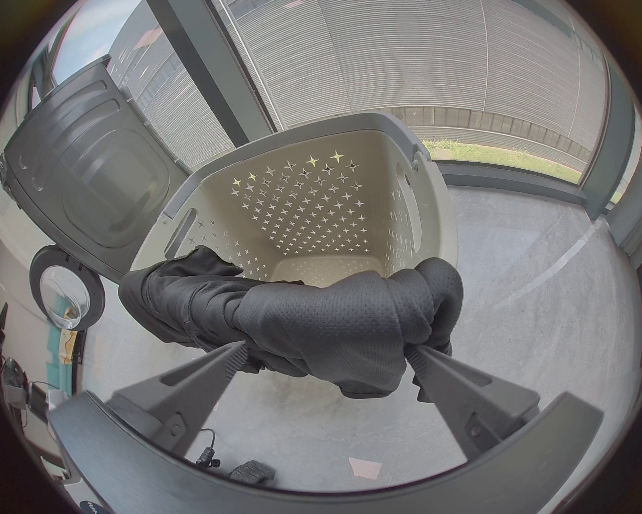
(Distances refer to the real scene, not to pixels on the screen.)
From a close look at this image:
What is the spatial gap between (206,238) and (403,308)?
38.2 cm

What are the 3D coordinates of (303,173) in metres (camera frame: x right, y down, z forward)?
(-0.031, -0.147, 0.289)

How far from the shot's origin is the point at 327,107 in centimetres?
47.2

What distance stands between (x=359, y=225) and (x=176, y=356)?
807 mm

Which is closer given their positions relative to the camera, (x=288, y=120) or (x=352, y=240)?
(x=352, y=240)

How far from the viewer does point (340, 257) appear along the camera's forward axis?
19.49 inches

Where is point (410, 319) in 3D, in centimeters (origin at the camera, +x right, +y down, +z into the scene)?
(3.9, 2.7, 6.9)

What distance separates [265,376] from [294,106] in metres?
0.84

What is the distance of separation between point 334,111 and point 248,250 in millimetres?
532

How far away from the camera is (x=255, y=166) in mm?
284

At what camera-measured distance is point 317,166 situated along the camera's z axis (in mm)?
272

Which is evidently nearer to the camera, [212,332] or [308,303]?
[308,303]

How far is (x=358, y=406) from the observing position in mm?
303

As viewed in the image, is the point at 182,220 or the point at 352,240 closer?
the point at 182,220

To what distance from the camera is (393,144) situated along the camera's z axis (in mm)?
172

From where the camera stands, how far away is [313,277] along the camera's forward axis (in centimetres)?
50.1

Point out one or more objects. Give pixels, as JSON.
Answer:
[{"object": "black garment", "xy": [322, 322]}]

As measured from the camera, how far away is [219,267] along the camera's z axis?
0.27 meters
